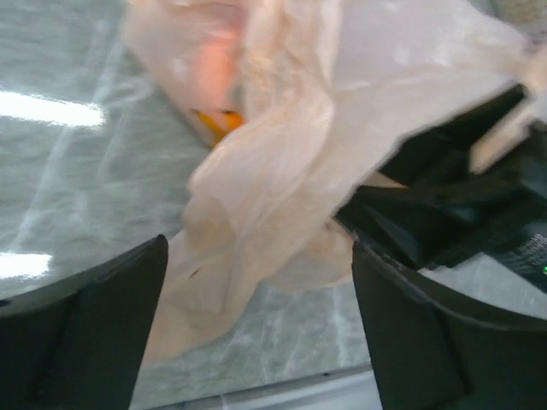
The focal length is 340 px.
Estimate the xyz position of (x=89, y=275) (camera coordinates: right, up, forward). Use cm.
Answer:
(-5.5, -2.0, 10.0)

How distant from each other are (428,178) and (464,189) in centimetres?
8.7

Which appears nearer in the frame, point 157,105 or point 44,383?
point 44,383

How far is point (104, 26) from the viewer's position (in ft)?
0.758

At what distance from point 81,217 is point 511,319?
250 millimetres

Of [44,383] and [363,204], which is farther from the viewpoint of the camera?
[363,204]

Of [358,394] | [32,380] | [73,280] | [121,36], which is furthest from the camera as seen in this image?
[358,394]

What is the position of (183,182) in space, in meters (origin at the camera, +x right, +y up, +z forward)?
(-0.071, 0.020, 0.265)

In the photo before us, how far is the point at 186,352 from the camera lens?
279 millimetres

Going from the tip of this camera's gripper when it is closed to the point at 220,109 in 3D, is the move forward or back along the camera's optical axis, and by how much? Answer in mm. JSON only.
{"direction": "forward", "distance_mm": 95}

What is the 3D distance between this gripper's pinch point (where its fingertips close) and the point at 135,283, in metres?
0.054

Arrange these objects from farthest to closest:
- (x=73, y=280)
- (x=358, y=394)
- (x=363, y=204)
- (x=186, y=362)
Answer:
1. (x=358, y=394)
2. (x=186, y=362)
3. (x=363, y=204)
4. (x=73, y=280)

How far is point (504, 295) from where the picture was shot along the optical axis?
491mm

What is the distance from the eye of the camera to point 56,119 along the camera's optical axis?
0.224 m

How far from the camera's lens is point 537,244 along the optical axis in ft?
0.598

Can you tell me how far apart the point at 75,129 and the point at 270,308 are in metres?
0.217

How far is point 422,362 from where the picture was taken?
8.0 cm

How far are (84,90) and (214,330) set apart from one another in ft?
0.687

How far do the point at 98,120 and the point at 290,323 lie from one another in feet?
0.789

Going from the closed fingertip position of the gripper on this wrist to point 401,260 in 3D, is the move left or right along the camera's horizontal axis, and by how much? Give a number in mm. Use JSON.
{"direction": "right", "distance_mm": 86}

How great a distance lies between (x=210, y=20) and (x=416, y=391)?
24.9 cm

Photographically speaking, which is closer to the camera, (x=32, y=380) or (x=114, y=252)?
(x=32, y=380)

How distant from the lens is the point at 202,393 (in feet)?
0.951

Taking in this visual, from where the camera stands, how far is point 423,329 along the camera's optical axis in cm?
8.0

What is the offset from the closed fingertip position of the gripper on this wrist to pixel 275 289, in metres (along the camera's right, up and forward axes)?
(0.009, -0.060, 0.164)

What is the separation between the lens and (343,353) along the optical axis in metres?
0.358

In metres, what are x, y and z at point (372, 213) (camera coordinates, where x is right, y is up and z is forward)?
(0.060, -0.004, 0.200)
